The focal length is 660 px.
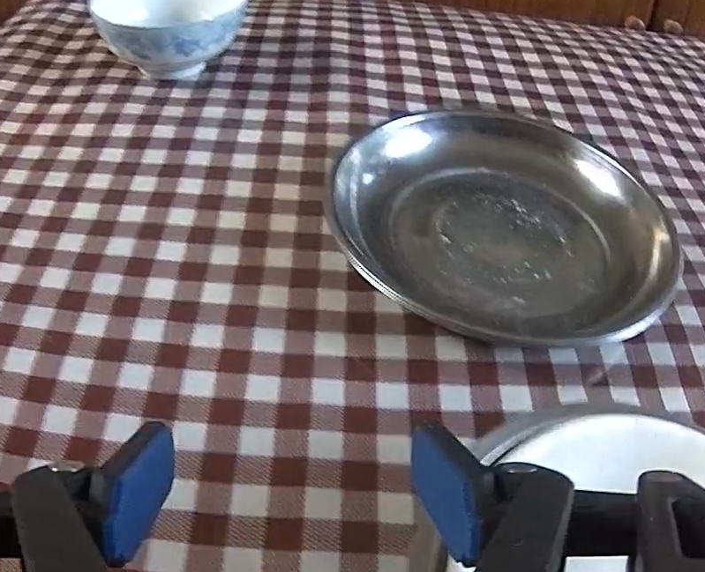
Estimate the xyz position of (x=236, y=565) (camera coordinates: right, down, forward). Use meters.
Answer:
(-0.043, 0.109, 0.237)

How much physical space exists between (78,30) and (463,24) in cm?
37.9

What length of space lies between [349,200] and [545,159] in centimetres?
14.7

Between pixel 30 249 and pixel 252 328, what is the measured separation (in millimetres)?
143

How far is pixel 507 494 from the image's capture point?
10.1 cm

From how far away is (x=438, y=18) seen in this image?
0.637 m

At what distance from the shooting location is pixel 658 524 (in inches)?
3.16

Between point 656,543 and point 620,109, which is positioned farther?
point 620,109

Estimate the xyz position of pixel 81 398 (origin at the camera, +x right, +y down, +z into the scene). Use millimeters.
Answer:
(-124, 53, 283)

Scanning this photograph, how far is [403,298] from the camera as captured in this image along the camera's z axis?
1.003ft

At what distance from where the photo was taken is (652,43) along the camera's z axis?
69.1cm

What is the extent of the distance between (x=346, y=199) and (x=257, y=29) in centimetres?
28.9

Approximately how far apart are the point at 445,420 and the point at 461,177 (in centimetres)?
18.0

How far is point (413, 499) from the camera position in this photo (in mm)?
265

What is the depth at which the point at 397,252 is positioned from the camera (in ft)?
1.191

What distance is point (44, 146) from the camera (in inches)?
16.42

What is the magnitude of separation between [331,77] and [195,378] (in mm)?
302

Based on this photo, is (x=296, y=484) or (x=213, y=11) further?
(x=213, y=11)

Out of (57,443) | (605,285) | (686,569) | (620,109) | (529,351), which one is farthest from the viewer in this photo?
(620,109)

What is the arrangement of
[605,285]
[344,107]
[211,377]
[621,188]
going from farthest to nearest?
[344,107], [621,188], [605,285], [211,377]

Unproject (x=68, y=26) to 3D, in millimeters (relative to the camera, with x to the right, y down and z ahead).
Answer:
(-270, -252, 558)

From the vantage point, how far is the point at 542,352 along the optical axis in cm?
32.6

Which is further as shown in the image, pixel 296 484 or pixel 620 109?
pixel 620 109
